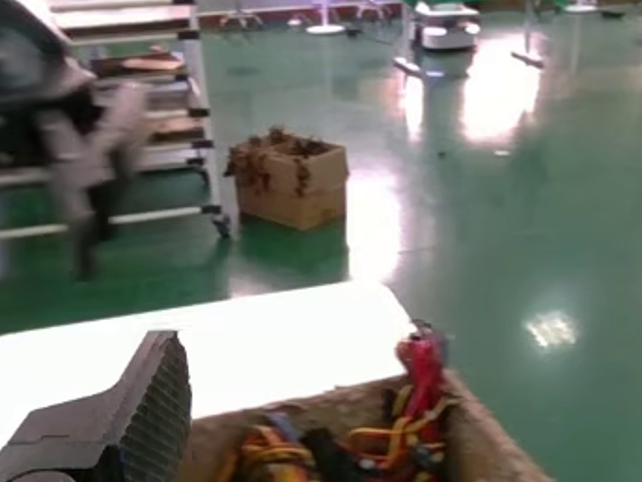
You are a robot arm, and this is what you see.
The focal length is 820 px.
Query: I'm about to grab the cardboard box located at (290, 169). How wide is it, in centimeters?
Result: 46.2 cm.
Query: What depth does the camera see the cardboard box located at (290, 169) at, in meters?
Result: 3.074 m.
